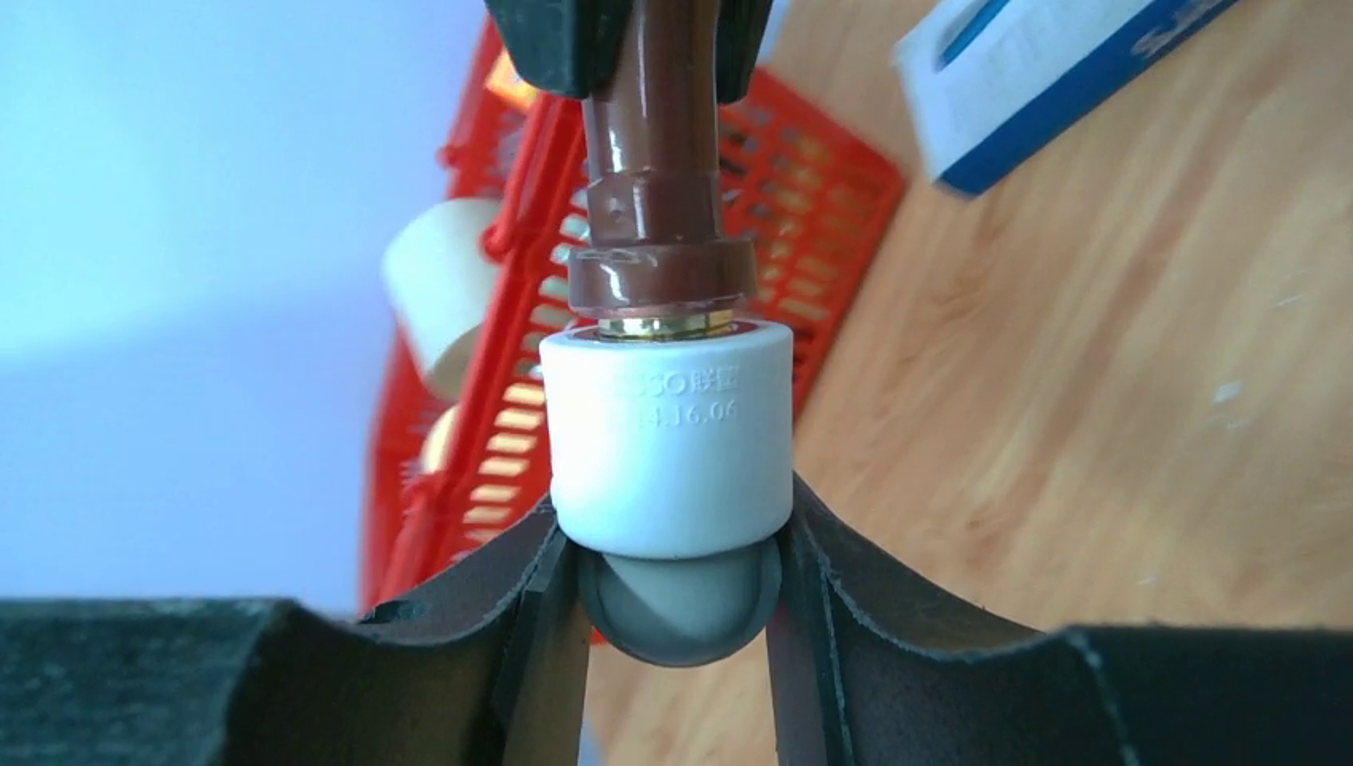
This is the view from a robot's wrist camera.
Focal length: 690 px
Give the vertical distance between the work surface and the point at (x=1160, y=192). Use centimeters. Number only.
0.0

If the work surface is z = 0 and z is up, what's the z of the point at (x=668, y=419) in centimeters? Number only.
26.3

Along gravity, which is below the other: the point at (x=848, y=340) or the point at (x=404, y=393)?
point at (x=848, y=340)

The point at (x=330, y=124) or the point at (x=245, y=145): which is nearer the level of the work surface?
point at (x=330, y=124)

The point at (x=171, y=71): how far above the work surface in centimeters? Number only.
44.1

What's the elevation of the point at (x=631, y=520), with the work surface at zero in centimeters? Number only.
26.3

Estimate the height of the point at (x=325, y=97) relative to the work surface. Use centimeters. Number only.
33.9

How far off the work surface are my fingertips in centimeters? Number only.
23.2

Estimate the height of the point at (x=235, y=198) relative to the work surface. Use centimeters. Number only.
38.5

